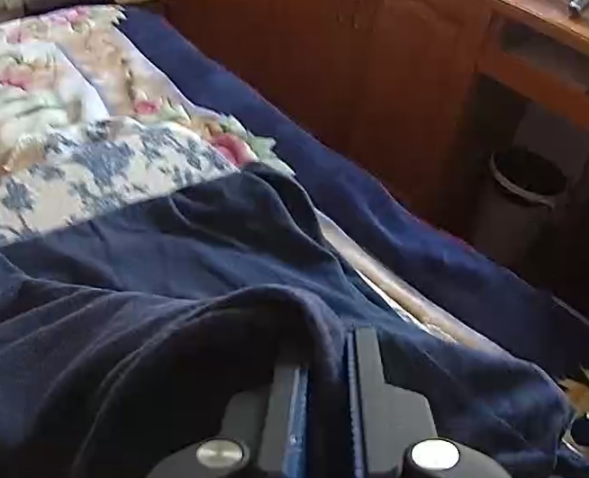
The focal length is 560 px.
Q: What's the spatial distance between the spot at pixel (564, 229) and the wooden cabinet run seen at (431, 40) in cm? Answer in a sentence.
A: The Euclidean distance from the spot at pixel (564, 229) to the wooden cabinet run seen at (431, 40) measures 67.7 cm.
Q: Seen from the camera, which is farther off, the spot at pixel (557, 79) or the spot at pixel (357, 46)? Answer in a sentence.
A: As for the spot at pixel (557, 79) and the spot at pixel (357, 46), the farther away is the spot at pixel (357, 46).
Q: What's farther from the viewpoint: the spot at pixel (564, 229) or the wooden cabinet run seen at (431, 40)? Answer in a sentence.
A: Of the two, the spot at pixel (564, 229) and the wooden cabinet run seen at (431, 40), the farther is the wooden cabinet run seen at (431, 40).
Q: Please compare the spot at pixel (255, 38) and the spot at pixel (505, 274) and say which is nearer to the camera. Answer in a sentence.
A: When the spot at pixel (255, 38) and the spot at pixel (505, 274) are compared by distance to the camera, the closer is the spot at pixel (505, 274).
